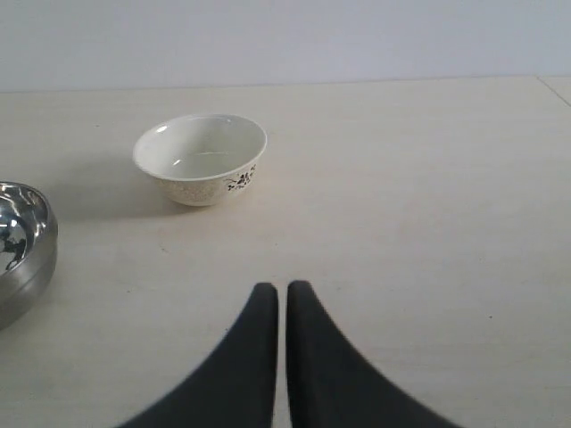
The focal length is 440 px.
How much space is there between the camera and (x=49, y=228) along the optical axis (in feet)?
1.039

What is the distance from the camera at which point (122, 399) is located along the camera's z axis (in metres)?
0.273

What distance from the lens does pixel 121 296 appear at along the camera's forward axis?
13.31 inches

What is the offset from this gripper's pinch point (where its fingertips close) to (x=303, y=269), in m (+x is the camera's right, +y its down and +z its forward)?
(0.016, 0.028, 0.237)

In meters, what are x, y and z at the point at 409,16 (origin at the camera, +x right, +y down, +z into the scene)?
(0.174, -0.250, 0.618)

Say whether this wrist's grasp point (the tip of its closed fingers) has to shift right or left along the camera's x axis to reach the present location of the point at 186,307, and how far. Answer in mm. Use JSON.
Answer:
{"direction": "left", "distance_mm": 73}

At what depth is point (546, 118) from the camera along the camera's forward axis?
0.568m

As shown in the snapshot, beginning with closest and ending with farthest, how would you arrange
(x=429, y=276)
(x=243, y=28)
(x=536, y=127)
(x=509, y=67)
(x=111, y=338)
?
(x=111, y=338) < (x=429, y=276) < (x=536, y=127) < (x=243, y=28) < (x=509, y=67)

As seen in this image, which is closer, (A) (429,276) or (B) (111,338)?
(B) (111,338)

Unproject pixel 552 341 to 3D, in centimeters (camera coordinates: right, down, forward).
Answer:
(18.2, 9.9, 30.0)

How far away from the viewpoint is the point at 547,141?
51.9 centimetres

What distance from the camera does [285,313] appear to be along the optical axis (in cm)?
10.0

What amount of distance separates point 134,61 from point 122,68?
0.071 ft

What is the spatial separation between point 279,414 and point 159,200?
0.245 metres

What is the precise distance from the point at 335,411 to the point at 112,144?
0.521 m

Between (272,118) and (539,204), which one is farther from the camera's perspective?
(272,118)

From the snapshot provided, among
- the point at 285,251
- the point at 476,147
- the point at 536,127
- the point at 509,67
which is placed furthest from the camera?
the point at 509,67

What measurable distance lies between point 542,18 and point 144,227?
0.606 metres

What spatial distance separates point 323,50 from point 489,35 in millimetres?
238

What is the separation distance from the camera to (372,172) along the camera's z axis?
0.470 m

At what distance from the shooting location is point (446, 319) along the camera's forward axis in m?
0.315

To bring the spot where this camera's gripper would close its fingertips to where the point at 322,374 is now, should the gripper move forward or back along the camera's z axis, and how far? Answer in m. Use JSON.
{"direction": "back", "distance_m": 0.047}

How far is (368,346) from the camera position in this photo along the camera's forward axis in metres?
0.299

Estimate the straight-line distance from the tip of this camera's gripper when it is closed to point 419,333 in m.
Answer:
0.218

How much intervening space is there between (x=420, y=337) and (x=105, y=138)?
0.427 m

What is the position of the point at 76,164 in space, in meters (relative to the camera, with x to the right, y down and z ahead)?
(-0.231, -0.035, 0.493)

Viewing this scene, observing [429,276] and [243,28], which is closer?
[429,276]
